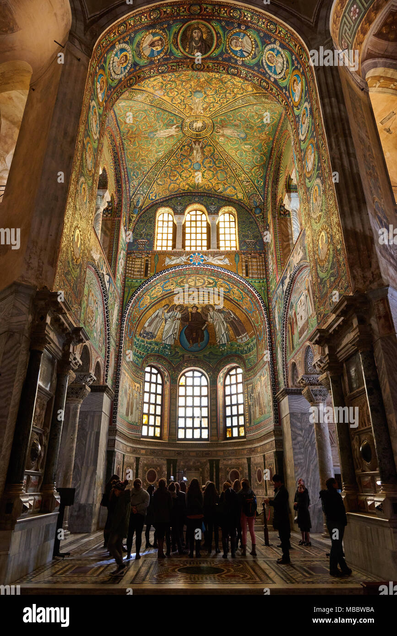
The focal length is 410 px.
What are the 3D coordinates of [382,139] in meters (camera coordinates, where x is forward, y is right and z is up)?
(12.23, 5.51, 5.36)

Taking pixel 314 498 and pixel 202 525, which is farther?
pixel 314 498

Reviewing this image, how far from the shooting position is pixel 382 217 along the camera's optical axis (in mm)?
7762

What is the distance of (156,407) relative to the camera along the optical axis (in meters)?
19.7

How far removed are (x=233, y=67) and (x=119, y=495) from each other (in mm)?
11381

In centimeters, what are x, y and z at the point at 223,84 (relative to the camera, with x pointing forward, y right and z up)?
(1379, 84, 790)

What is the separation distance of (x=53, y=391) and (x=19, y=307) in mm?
1848

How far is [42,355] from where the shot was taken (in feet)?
21.5

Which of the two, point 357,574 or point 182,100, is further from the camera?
point 182,100

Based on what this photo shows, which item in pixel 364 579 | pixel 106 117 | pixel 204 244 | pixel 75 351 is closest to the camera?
pixel 364 579

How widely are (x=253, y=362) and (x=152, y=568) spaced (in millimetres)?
12337

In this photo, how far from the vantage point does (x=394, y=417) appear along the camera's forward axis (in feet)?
18.7

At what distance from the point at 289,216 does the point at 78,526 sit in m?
13.0

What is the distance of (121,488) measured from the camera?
22.6 ft

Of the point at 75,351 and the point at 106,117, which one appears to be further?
the point at 106,117

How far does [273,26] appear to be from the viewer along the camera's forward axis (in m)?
10.1

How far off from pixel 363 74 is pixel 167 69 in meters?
5.41

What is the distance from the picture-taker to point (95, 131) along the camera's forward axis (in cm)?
948

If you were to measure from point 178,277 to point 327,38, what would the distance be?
32.9 feet

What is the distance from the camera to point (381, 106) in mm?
11656

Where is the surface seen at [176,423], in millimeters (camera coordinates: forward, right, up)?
(19641, -1037, -5110)

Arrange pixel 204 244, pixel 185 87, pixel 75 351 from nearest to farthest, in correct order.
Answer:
pixel 75 351 < pixel 185 87 < pixel 204 244

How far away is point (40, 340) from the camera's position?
6.22 metres
